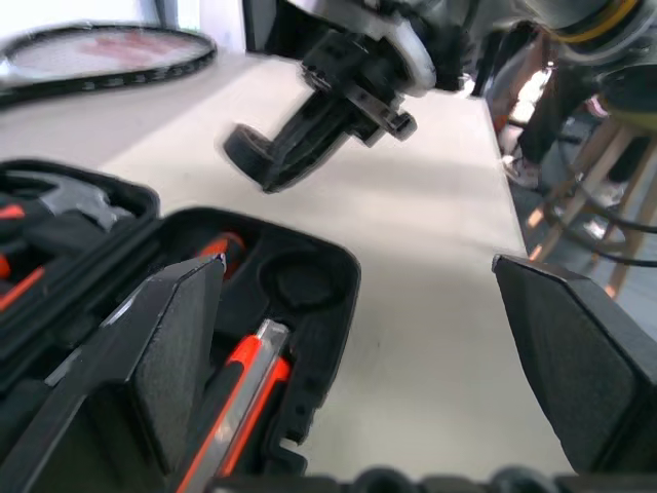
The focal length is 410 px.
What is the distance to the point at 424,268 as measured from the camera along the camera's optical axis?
11.23 inches

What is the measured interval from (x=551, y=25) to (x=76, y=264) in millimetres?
306

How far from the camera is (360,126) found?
0.238 m

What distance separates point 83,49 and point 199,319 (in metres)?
0.560

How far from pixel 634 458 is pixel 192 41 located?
0.678 metres

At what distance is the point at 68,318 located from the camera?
19.4 centimetres

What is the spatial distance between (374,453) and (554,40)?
0.894 feet

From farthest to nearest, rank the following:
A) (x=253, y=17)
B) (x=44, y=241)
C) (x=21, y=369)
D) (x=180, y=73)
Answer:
(x=253, y=17)
(x=180, y=73)
(x=44, y=241)
(x=21, y=369)

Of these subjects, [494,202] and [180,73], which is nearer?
[494,202]

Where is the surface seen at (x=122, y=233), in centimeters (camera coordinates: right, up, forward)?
(-11.9, 0.9, 23.5)

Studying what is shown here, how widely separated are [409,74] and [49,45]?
49.5 centimetres

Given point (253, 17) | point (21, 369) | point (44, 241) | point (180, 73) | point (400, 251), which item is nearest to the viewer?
point (21, 369)

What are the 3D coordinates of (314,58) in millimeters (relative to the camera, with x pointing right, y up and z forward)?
(-7, 102, 215)

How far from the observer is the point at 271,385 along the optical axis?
7.39 inches

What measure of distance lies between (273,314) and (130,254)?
88 mm

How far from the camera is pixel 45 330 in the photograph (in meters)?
0.186

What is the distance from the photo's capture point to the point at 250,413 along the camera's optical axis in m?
0.176

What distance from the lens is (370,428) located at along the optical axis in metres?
0.189

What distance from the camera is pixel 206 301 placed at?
9.1cm

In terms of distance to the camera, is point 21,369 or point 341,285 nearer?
point 21,369

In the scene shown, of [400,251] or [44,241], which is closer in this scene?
[44,241]

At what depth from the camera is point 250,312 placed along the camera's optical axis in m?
0.215

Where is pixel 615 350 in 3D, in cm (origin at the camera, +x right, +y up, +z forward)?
(4.5, -1.6, 6.3)
